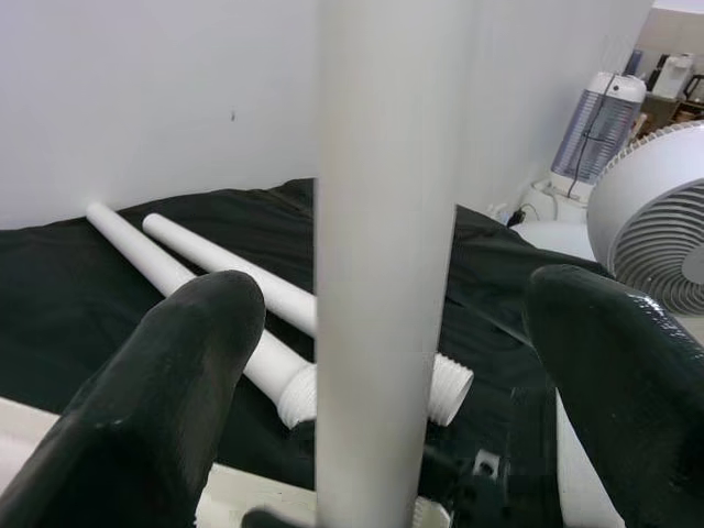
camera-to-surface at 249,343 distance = 93 mm.
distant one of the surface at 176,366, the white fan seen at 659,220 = The white fan seen at 659,220.
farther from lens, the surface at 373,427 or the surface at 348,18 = The surface at 373,427.
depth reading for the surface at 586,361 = 76 mm.
